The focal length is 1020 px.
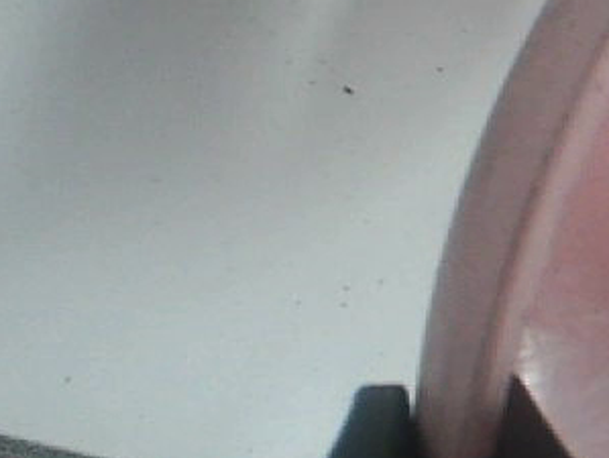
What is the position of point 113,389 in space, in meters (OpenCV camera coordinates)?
(-0.040, 0.034, 0.224)

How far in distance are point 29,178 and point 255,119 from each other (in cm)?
4.5

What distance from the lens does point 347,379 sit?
0.25 meters

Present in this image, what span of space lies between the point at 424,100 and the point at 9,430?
11.2 centimetres

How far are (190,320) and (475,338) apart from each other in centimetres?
13.9

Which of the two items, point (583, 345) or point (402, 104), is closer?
point (583, 345)

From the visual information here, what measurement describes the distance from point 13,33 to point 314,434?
119 millimetres

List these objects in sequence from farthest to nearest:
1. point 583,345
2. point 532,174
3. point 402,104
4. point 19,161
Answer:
point 402,104
point 19,161
point 583,345
point 532,174

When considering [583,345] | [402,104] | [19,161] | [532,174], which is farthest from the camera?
[402,104]

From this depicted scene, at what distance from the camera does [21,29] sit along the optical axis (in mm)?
188

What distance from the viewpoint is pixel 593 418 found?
0.13m

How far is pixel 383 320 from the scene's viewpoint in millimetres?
248

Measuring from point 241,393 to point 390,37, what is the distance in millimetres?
88

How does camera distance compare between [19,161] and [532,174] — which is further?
[19,161]

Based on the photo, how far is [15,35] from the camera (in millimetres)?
188

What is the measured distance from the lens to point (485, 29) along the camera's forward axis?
0.747ft

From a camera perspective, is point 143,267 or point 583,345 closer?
point 583,345

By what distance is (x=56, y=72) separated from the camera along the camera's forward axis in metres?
0.19

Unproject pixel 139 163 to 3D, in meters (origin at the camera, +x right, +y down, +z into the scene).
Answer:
(-0.032, -0.013, 0.207)

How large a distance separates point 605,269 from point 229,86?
0.351 feet

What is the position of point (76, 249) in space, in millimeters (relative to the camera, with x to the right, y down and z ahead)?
(-45, 4, 209)

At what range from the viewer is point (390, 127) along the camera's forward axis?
227 mm

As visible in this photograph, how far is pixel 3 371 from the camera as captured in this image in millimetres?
212
